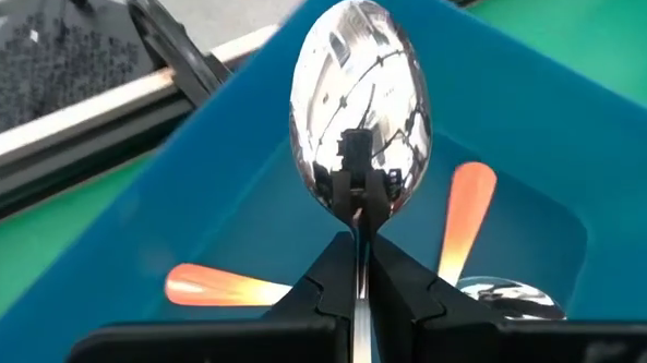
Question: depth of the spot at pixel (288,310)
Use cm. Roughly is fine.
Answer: approximately 6 centimetres

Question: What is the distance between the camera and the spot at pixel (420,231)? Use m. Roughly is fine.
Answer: approximately 0.17 metres

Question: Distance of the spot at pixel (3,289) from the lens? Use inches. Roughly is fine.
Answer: approximately 6 inches

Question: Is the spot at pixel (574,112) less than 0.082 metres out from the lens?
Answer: nope

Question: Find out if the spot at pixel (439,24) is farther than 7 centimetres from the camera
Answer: yep

